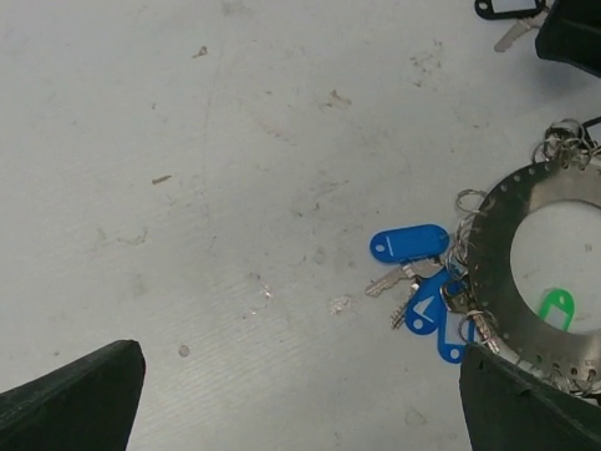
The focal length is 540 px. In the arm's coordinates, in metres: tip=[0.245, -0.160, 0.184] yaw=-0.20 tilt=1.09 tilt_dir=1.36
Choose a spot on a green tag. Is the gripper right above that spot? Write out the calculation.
Green tag: at (556, 300)
Spot straight below the gripper: (301, 379)
Error right in the image ≈ 0.155 m
Error up in the image ≈ 0.049 m
Image right, in the arm's axes = (cos(yaw), sin(yaw)) = (cos(-0.20), sin(-0.20)) = (0.980, -0.199)
Image up, in the arm's axes = (-sin(yaw), cos(yaw)) = (0.199, 0.980)
Move = error right · image right + error up · image up = 0.155 · (0.980, -0.199) + 0.049 · (0.199, 0.980) = (0.162, 0.017) m
Goal = tip + move = (0.245, -0.160) + (0.162, 0.017) = (0.407, -0.143) m
Distance to move = √(0.162² + 0.017²) = 0.163 m
Lined up (within 0.02 m)? 0.163 ≥ 0.02, so no
